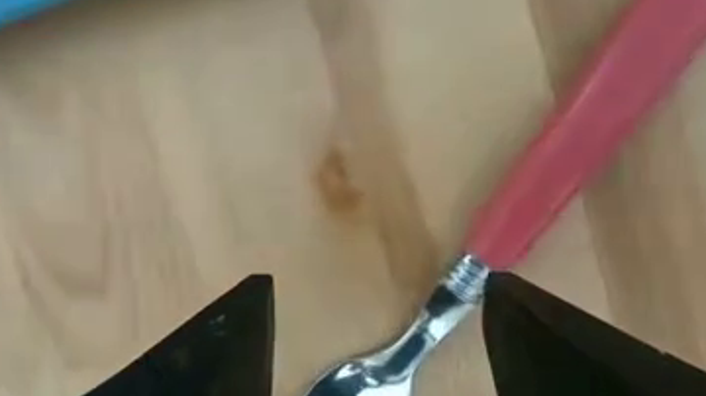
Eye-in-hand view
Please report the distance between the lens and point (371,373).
Roughly 166 mm.
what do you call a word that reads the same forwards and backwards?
It's called a palindrome.
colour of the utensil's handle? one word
Red
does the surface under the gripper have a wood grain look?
Yes, it does.
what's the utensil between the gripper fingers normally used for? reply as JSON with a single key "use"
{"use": "eating food"}
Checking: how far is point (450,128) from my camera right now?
Roughly 158 mm.
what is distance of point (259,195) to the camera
Roughly 162 mm.
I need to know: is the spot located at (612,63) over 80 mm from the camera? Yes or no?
Yes.
